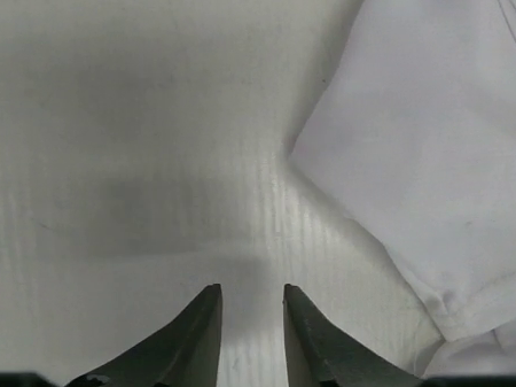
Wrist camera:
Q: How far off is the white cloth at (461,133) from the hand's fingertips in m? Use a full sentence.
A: The straight-line distance between the gripper tips and the white cloth at (461,133) is 0.104 metres.
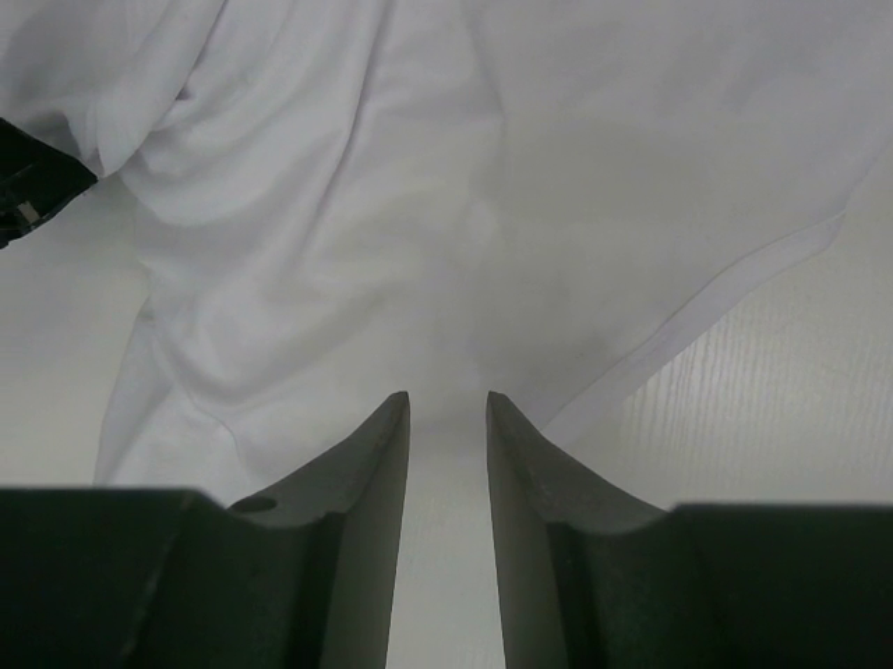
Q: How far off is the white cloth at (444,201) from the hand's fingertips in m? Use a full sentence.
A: The straight-line distance between the gripper tips and the white cloth at (444,201) is 0.152 metres.
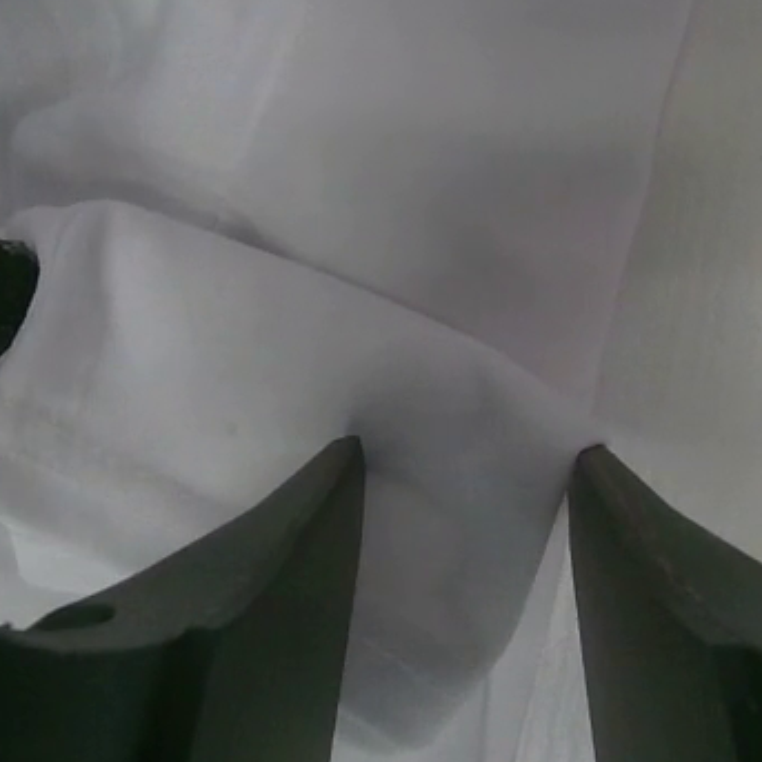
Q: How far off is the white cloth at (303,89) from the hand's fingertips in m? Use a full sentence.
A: The straight-line distance between the gripper tips and the white cloth at (303,89) is 0.084 metres.
